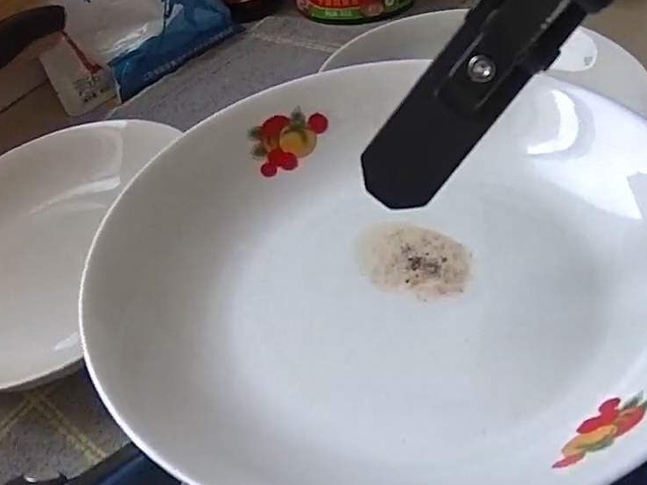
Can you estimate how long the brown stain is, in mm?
Estimated 34 mm.

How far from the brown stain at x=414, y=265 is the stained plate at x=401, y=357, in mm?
34 mm or so.

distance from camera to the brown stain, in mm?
Depth: 187 mm.

